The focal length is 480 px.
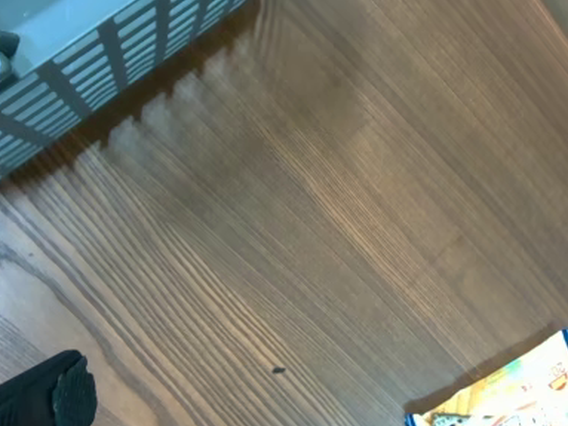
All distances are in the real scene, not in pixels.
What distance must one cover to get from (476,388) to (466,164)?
25.3 centimetres

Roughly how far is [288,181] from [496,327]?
29.1 centimetres

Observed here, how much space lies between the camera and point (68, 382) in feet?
0.31

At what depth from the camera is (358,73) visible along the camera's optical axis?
1.653ft

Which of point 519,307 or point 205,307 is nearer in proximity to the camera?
point 205,307

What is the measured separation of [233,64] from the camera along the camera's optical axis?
47.8cm

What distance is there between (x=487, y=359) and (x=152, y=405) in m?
0.36

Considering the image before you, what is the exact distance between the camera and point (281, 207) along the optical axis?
48.4cm

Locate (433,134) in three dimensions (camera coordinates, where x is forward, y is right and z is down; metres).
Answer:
(0.520, 0.167, -0.087)

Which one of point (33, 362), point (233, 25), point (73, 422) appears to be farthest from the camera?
point (233, 25)

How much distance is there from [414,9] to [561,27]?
201 millimetres

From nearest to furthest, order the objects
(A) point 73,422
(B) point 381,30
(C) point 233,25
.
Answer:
(A) point 73,422 → (C) point 233,25 → (B) point 381,30

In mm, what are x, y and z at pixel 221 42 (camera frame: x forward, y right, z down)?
(477, -60, -167)

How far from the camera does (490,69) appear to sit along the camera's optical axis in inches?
21.11

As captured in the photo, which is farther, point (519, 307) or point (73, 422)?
point (519, 307)

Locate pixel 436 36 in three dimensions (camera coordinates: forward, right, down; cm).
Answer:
(52.4, 17.2, -19.9)

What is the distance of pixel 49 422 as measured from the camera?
0.09 m

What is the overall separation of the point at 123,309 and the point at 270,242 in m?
0.15

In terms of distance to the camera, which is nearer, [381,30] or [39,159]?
[39,159]

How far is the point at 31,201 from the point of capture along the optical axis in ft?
1.45

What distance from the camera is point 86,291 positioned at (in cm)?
44.9

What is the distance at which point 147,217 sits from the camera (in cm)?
46.0

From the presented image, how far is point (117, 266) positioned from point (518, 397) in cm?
45.8
